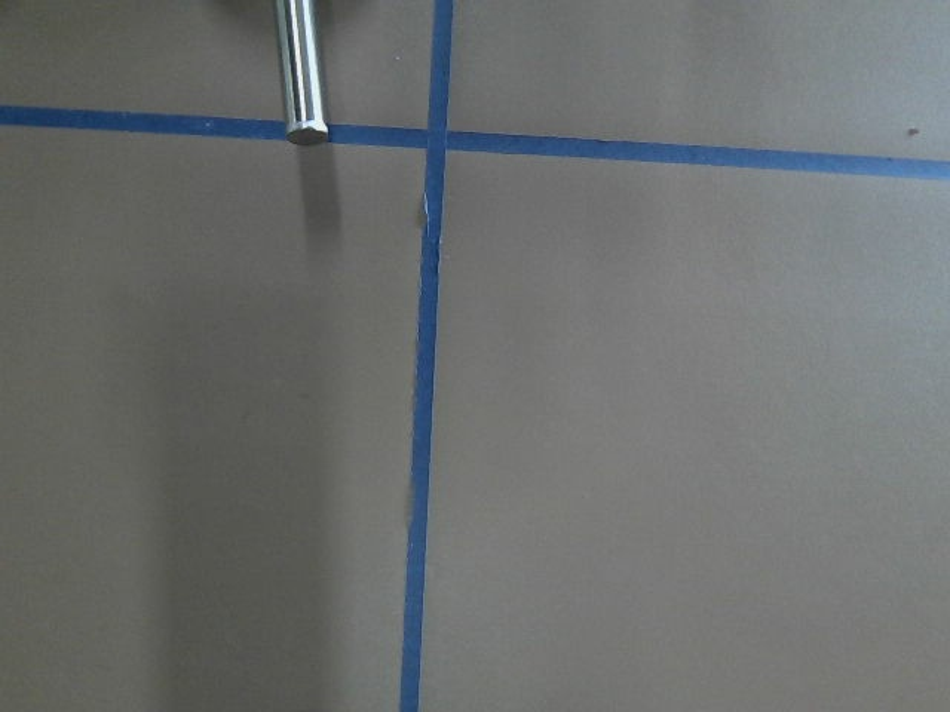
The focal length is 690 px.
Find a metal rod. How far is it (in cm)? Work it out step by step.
Position in the image: (294, 110)
Opposite edges: (282, 73), (319, 69)
Span in the image = √((319 − 282)² + (73 − 69)²) = 37 px
Actual span ≈ 1.6 cm
Distance from the camera = focal length × actual span / span in the image = 690 × 1.6 / 37 = 29.8 cm
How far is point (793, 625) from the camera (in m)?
0.37
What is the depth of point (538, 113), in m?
0.36
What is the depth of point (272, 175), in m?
0.36
